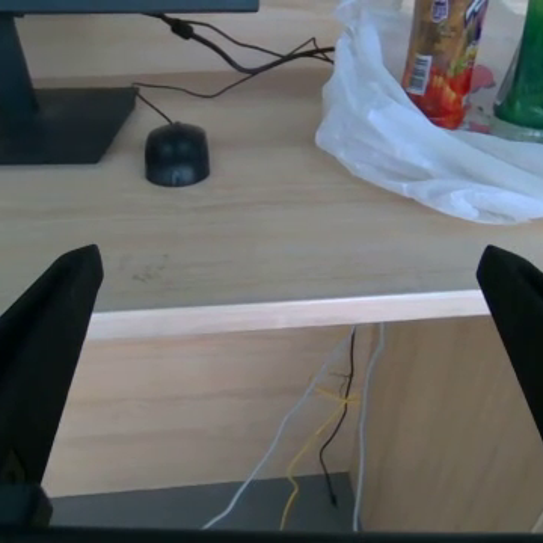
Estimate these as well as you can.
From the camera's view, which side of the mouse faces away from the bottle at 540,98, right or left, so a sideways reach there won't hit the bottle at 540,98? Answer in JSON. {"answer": "left"}
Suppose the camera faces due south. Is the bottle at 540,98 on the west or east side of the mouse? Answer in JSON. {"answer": "west"}
